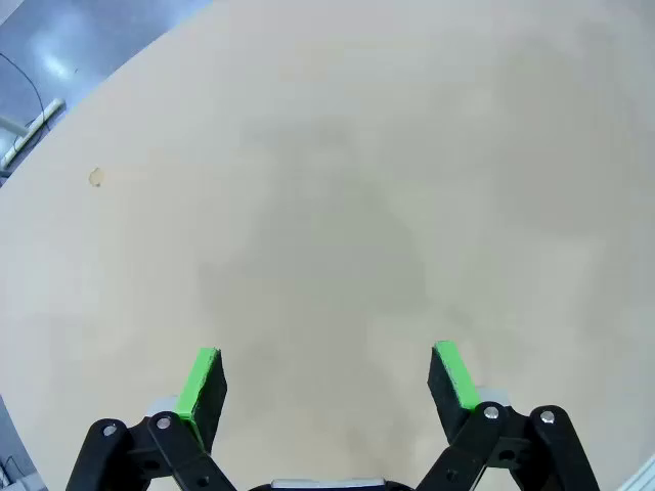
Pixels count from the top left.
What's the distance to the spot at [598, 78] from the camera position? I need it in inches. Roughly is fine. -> 10 inches
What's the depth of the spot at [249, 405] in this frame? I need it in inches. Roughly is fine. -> 10 inches
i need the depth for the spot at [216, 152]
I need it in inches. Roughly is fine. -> 11 inches
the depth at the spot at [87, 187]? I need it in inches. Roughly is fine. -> 11 inches
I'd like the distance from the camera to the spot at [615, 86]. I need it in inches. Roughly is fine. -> 10 inches
